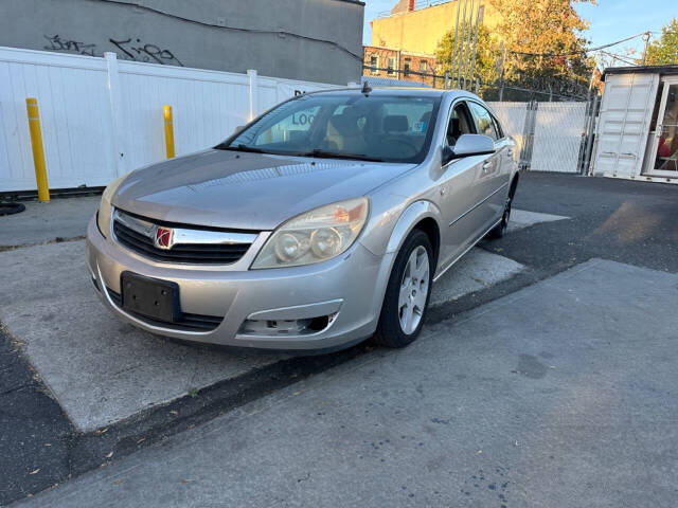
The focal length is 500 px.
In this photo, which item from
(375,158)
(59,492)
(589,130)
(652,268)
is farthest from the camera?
(589,130)

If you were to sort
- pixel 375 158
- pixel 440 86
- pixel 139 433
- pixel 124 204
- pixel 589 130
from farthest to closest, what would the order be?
pixel 440 86 → pixel 589 130 → pixel 375 158 → pixel 124 204 → pixel 139 433

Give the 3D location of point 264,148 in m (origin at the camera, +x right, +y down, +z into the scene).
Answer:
(-0.55, -0.78, 3.68)

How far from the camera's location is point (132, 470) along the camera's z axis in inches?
79.4

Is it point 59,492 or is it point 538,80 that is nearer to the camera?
point 59,492

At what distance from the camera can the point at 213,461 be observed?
207 centimetres

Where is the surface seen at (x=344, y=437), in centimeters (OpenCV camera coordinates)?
(3, 83, 224)

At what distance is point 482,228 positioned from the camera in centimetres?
463

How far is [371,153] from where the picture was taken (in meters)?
3.32

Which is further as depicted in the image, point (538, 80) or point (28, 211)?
point (538, 80)

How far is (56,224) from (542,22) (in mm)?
26685

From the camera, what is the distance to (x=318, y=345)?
248 centimetres

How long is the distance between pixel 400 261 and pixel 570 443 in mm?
1199

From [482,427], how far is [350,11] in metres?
12.6

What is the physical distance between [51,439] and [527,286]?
144 inches

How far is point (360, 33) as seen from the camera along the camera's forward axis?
13305 mm

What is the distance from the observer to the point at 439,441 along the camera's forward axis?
2236mm

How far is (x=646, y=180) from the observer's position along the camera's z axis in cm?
1262

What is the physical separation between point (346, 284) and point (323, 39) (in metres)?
11.5

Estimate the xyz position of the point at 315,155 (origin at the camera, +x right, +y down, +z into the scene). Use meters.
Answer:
(-0.16, -0.67, 3.39)

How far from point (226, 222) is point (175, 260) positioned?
1.03 feet

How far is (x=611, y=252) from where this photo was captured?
5.55 m
